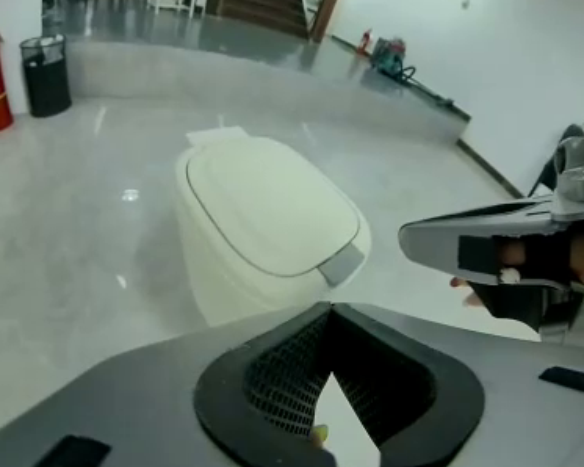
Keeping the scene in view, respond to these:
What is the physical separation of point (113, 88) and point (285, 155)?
1.222m

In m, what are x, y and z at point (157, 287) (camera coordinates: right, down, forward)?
(-0.327, 0.139, 0.557)

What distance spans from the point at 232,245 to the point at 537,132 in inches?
107.03

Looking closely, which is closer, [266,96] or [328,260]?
[328,260]

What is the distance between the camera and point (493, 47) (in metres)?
1.444

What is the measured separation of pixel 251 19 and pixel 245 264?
10.306 feet

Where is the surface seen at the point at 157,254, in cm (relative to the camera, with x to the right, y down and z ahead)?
(-35.7, 6.4, 60.7)

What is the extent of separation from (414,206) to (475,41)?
2.437 metres

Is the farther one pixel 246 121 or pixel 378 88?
pixel 378 88

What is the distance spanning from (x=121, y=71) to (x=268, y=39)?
130.0cm

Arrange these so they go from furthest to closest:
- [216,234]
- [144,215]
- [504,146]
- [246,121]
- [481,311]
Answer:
[504,146], [246,121], [481,311], [144,215], [216,234]

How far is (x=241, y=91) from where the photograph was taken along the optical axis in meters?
1.164

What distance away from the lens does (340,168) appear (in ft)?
3.695

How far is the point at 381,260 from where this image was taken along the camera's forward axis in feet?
2.656

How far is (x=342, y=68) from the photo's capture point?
5.393 feet

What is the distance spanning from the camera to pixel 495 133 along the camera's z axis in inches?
68.95

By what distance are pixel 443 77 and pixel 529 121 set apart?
1.183 m

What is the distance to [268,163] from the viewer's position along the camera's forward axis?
1.094 feet

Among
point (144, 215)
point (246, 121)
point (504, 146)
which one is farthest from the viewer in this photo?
point (504, 146)

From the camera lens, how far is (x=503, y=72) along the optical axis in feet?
4.818

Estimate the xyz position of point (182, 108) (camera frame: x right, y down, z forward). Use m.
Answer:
(-0.581, -0.612, 1.067)

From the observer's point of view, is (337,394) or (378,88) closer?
(337,394)

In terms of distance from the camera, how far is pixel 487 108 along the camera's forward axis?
1.746m
